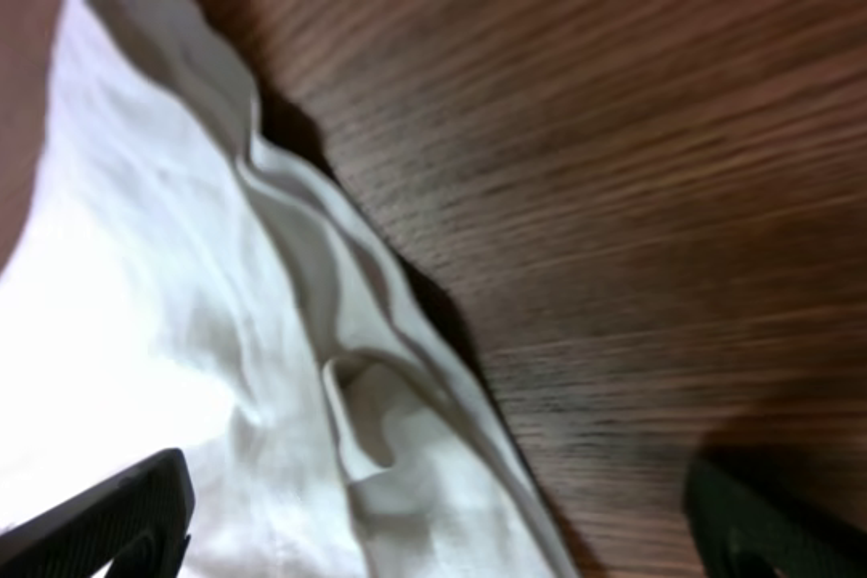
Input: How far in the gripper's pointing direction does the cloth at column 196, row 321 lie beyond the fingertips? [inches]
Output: For the fingertips to be even with the cloth at column 196, row 321, the arm must advance 2.1 in.
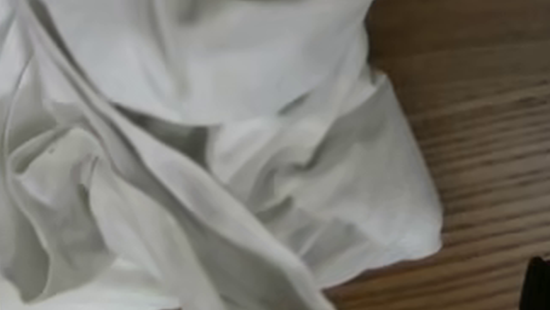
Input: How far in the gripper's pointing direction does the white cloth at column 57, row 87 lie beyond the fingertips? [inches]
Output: For the fingertips to be even with the white cloth at column 57, row 87, the arm must advance 3.7 in.
